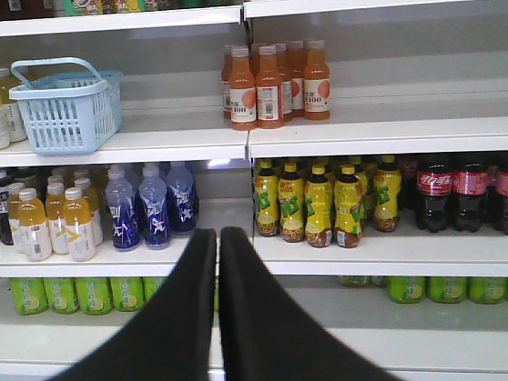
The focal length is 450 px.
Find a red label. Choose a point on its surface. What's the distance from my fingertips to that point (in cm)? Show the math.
Where the fingertips would meet: at (217, 263), depth ≈ 12.0 cm
Red label: at (436, 185), depth ≈ 110.5 cm
Ahead = object depth - fingertip depth = 110.5 - 12.0 = 98.5 cm
Right of the fingertips ≈ 53.4 cm
Down from the fingertips ≈ 5.2 cm
Straight-line distance = sqrt(ahead^2 + right^2 + down^2) = sqrt(98.5^2 + 53.4^2 + 5.2^2) = 112.2 cm
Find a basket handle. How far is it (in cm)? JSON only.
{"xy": [39, 63], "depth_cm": 95.8}
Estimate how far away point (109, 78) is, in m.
1.059
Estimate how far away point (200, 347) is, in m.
0.067
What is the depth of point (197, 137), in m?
0.941
